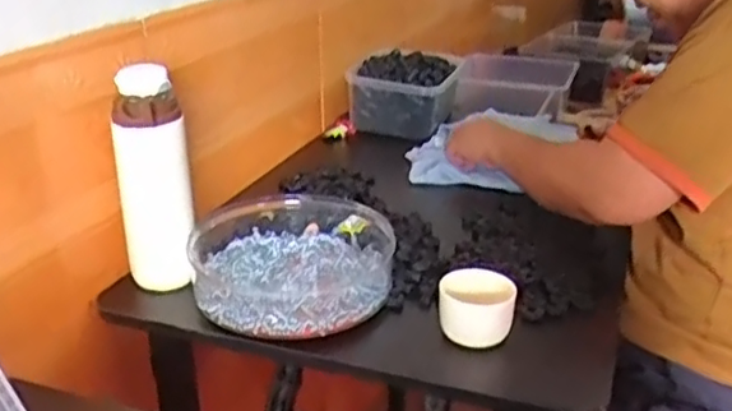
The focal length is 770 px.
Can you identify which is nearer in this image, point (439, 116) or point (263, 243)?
point (263, 243)

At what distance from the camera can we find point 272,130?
1.16 meters

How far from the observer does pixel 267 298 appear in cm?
72.6

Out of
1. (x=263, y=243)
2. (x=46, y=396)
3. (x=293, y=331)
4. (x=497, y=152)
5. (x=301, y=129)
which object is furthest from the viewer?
(x=301, y=129)

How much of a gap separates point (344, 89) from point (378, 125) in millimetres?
85

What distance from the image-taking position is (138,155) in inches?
28.53

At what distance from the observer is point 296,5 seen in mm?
1126

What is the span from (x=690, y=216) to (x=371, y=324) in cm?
37.6

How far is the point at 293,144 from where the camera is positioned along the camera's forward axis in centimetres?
120.4

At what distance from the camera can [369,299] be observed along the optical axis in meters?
0.74

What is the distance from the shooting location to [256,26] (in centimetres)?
107.0

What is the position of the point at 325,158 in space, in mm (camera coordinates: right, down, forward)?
(-64, -74, 1236)

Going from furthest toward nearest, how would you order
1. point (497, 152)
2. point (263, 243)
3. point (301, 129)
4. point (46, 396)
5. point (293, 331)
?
point (301, 129) → point (497, 152) → point (263, 243) → point (293, 331) → point (46, 396)

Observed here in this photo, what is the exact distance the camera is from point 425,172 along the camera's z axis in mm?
1068

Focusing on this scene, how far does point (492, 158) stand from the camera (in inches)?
39.95

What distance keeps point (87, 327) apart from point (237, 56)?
45.3 centimetres

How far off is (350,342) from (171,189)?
224mm

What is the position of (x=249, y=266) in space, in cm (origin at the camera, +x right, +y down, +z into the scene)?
(-11.7, 6.1, 77.6)

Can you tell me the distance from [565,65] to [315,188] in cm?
124.2

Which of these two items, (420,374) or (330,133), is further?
(330,133)

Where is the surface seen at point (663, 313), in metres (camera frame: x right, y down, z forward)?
(0.340, 0.123, 0.883)

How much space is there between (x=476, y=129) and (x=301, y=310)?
41.0 cm

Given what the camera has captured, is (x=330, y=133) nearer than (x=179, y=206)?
No
